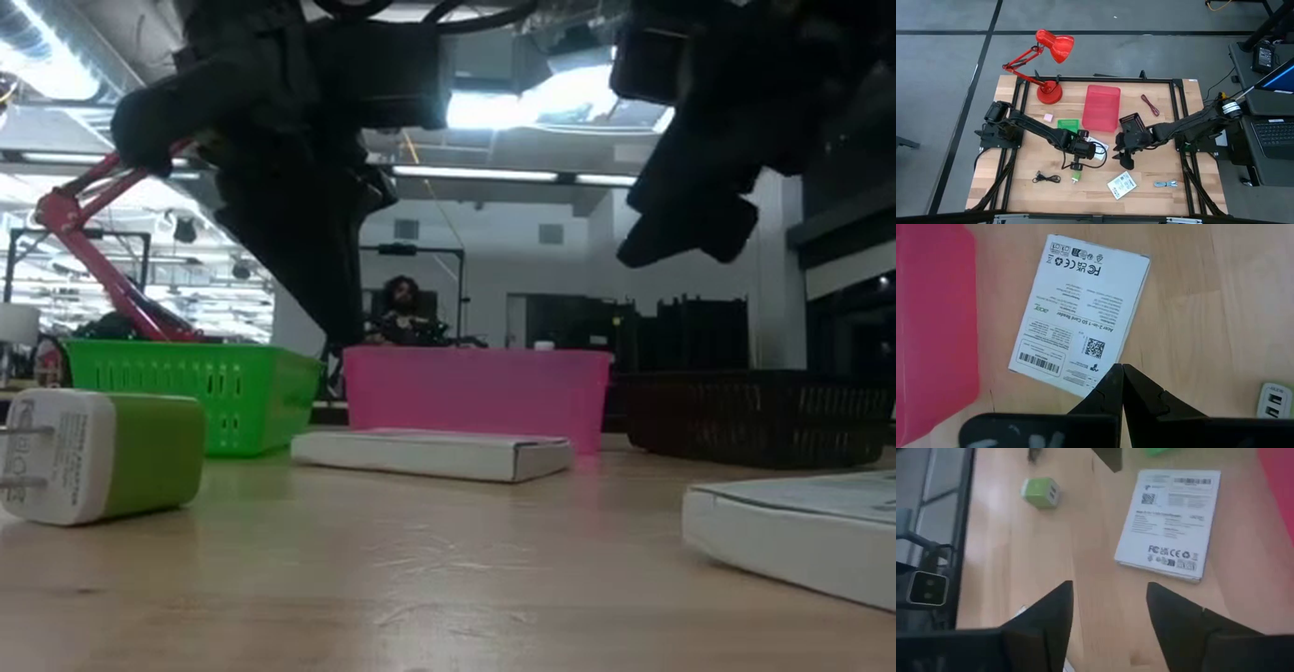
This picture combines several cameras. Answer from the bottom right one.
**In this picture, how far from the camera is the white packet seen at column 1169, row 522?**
The camera sees the white packet seen at column 1169, row 522 at a depth of 19.9 cm.

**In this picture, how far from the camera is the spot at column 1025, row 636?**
The camera sees the spot at column 1025, row 636 at a depth of 4.5 cm.

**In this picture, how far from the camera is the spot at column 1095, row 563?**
The camera sees the spot at column 1095, row 563 at a depth of 22.9 cm.

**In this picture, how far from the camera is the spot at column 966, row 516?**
The camera sees the spot at column 966, row 516 at a depth of 34.1 cm.

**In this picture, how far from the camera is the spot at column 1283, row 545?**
The camera sees the spot at column 1283, row 545 at a depth of 17.4 cm.

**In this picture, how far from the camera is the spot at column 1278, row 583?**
The camera sees the spot at column 1278, row 583 at a depth of 16.7 cm.

